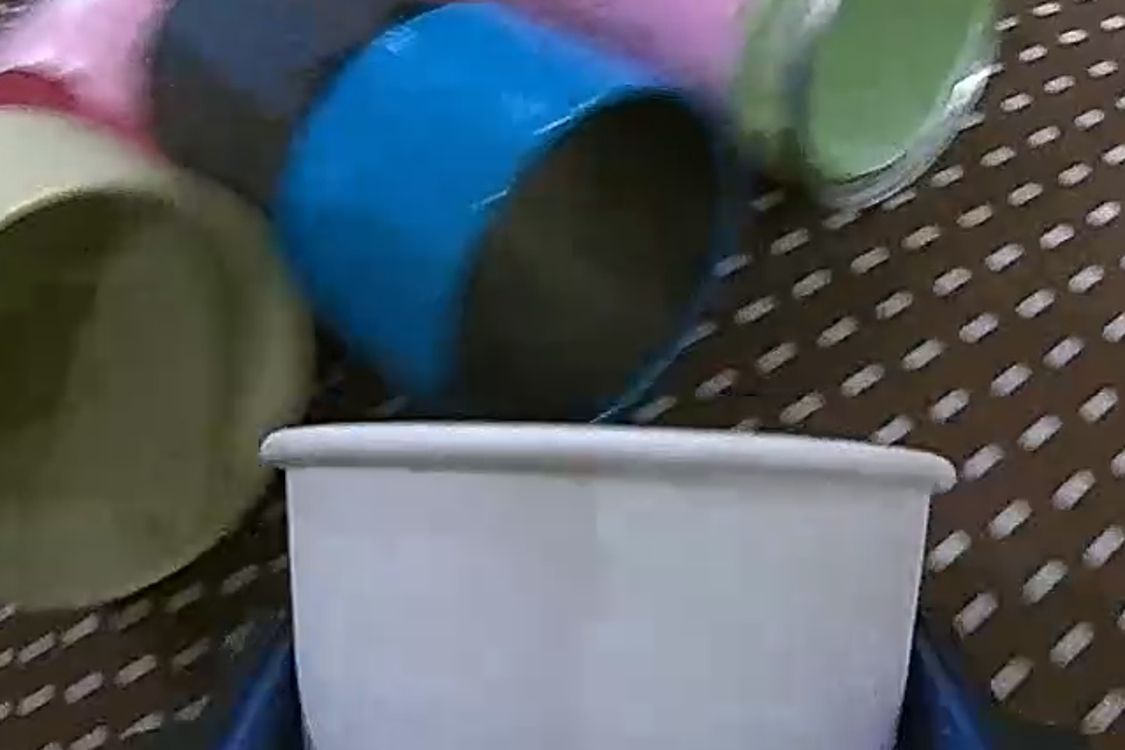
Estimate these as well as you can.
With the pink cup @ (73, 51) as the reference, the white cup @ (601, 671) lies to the right in the picture.
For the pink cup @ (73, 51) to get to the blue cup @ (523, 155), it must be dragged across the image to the right.
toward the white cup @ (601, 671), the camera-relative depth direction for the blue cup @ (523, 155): closer
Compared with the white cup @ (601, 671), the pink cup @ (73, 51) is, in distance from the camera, farther.
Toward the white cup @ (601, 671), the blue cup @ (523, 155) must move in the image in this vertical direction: down.
